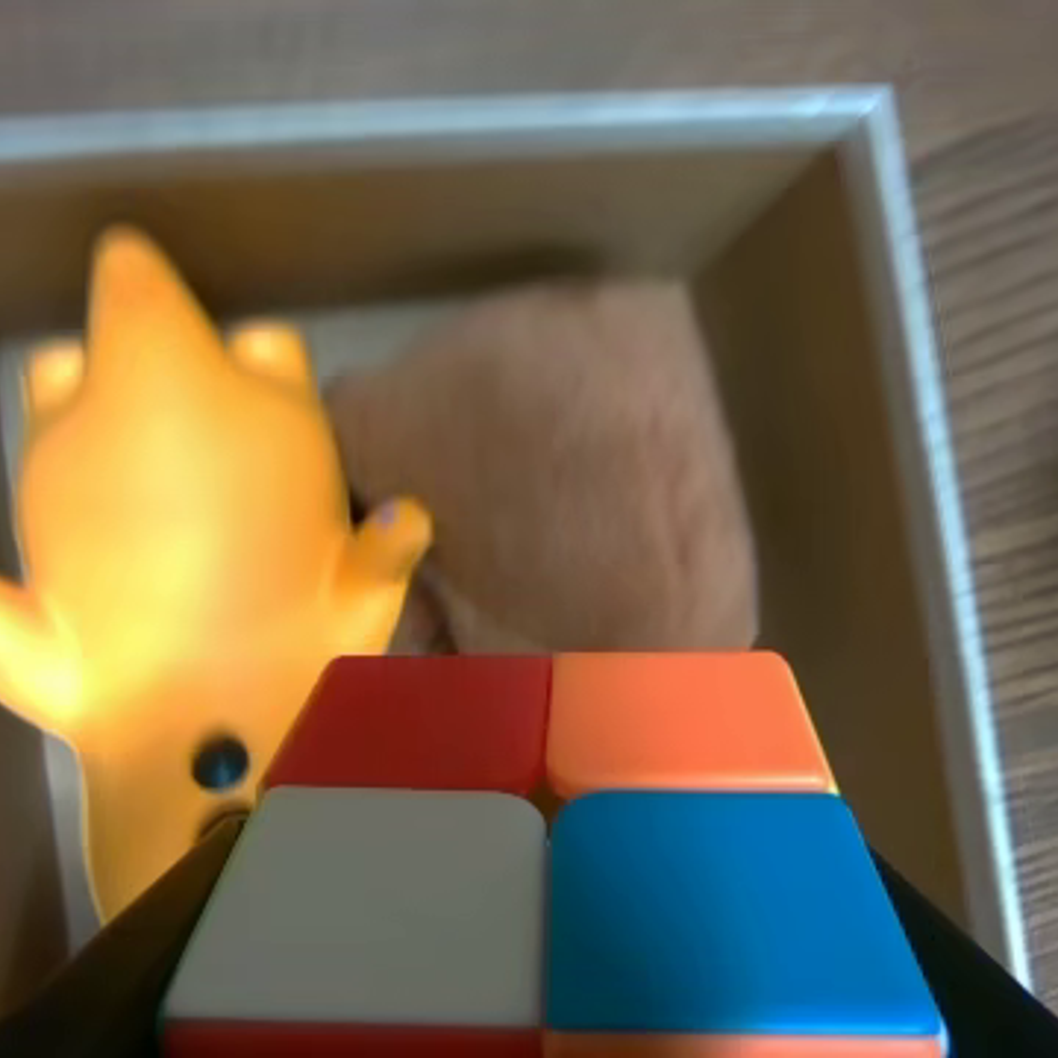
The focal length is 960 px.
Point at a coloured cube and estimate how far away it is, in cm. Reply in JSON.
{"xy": [674, 721], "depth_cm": 9.2}
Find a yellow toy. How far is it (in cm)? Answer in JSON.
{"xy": [204, 586], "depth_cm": 18.0}
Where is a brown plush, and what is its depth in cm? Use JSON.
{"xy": [536, 421], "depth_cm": 17.4}
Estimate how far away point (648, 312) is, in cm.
18.6
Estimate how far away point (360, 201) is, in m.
0.17
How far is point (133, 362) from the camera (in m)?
0.18
